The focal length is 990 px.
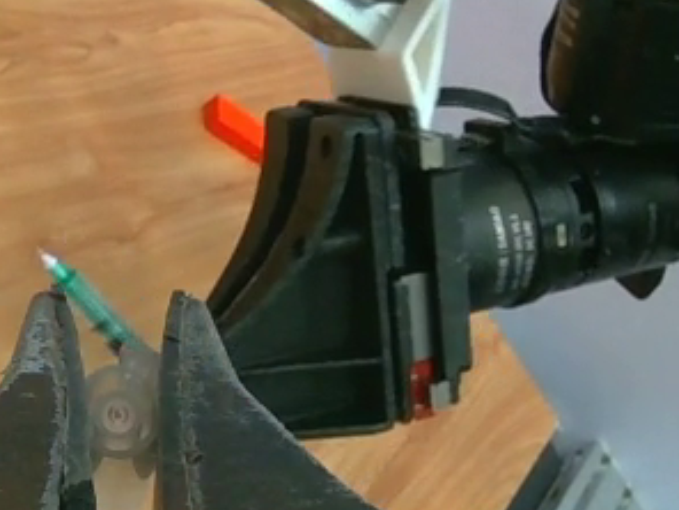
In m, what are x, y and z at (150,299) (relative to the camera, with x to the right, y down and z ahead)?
(-0.095, 0.022, 0.488)

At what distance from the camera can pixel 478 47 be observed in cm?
82.4

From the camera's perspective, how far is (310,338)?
0.319 meters

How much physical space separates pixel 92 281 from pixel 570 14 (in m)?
0.243

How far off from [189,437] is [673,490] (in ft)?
2.671

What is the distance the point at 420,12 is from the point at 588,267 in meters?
0.106

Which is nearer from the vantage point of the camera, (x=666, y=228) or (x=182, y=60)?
(x=666, y=228)

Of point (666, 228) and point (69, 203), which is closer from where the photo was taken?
point (666, 228)

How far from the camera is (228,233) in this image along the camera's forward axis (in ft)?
1.884

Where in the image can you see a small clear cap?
(129, 428)

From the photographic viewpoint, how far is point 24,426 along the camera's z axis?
0.297 ft

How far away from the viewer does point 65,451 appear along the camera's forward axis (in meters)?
0.087

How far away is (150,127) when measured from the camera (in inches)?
22.22

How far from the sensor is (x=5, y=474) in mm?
80

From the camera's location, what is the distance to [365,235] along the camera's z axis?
31.1 cm

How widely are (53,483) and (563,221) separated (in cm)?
28.2

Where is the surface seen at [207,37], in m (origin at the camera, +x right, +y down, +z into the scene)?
(-0.092, -0.150, 0.676)

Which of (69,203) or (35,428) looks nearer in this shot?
(35,428)
